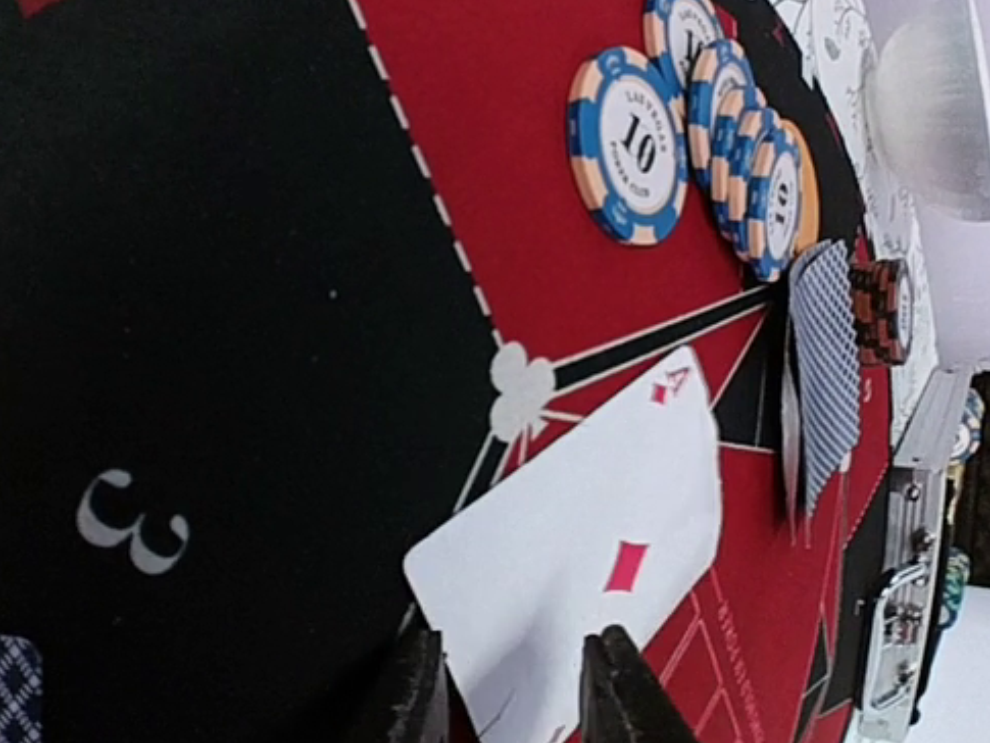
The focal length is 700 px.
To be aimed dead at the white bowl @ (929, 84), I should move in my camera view up.
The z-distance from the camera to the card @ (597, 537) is 125 millimeters.
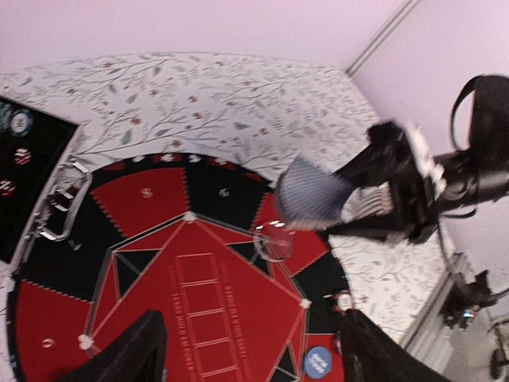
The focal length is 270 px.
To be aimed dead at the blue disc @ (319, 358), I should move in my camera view down.
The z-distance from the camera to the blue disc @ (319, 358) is 320 millimeters.
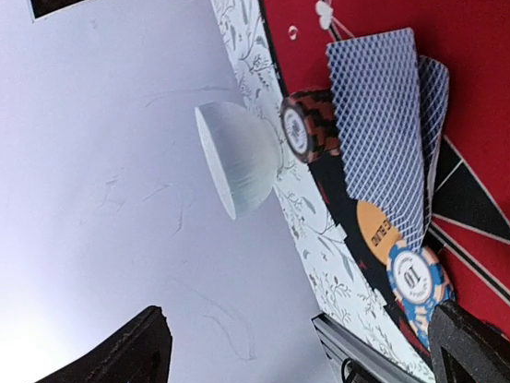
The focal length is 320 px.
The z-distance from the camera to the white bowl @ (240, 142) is 263 millimeters.
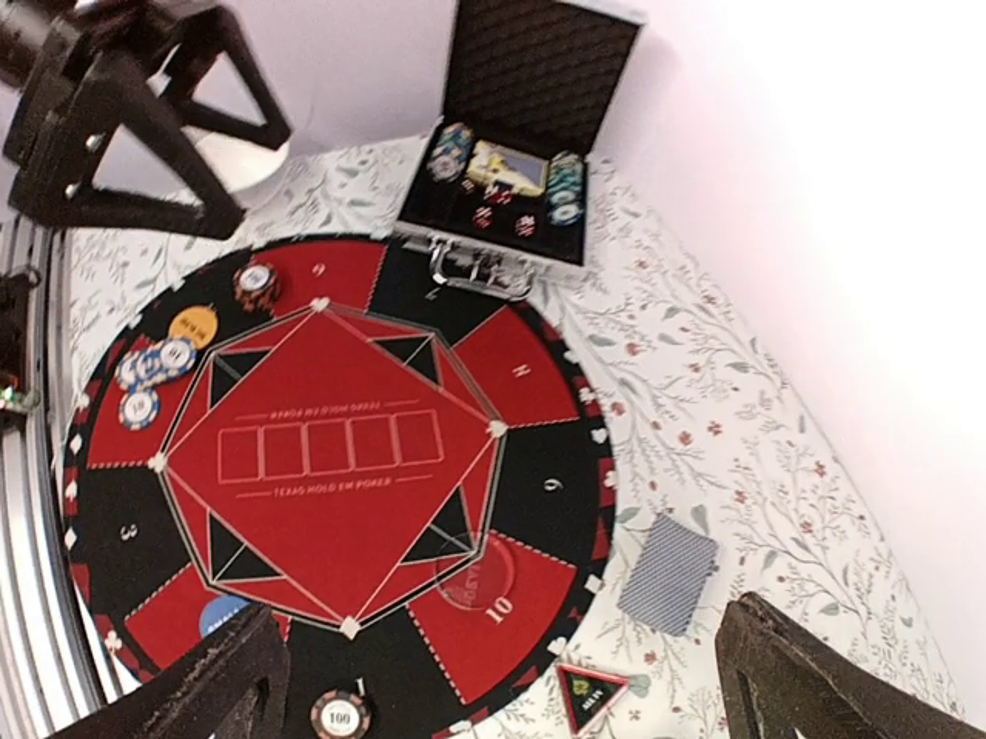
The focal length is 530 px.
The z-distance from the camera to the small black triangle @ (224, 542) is 347 millimeters.
